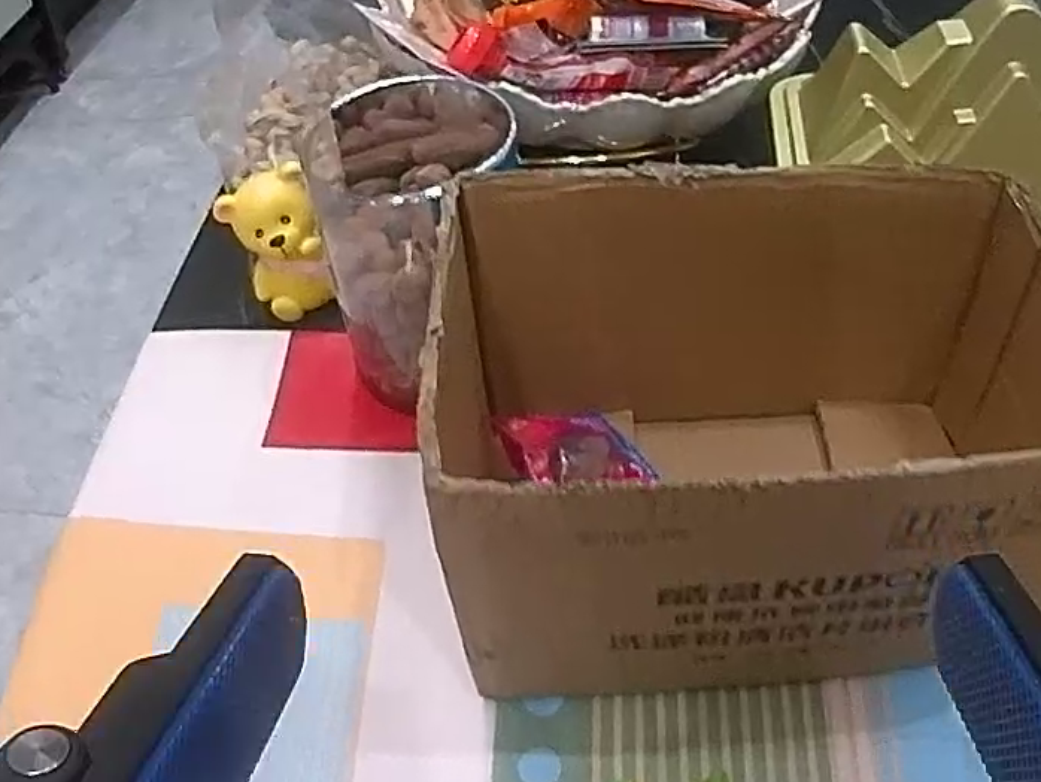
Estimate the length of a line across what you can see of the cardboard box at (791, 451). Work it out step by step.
True size ≈ 20.0 cm
Endpoints: (779, 171), (802, 678)
Size in the image = √((802 − 779)² + (678 − 171)²) = 508 px
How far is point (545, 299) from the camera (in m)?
0.39
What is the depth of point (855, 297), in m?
0.40
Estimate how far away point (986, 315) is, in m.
0.39
